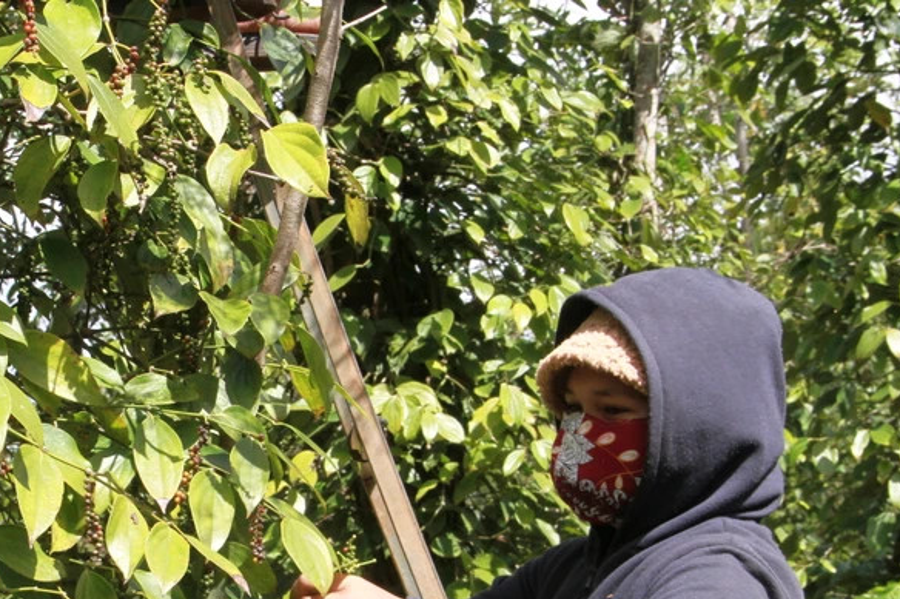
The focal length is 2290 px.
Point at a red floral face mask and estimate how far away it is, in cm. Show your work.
Pixel: (598, 464)
Edge pixels: (589, 522), (606, 421)
Apparent size = √((606 − 589)² + (522 − 421)²) = 102 px
Real size ≈ 12.5 cm
Distance = focal length × real size ÷ apparent size = 2290 × 12.5 ÷ 102 = 280.6 cm
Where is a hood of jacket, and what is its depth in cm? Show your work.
Pixel: (700, 398)
Edge pixels: (678, 268), (718, 515)
Apparent size = √((718 − 678)² + (515 − 268)²) = 250 px
Real size ≈ 29.4 cm
Distance = focal length × real size ÷ apparent size = 2290 × 29.4 ÷ 250 = 269.3 cm
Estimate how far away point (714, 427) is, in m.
2.67
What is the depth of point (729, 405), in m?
2.68
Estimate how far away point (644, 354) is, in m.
2.69
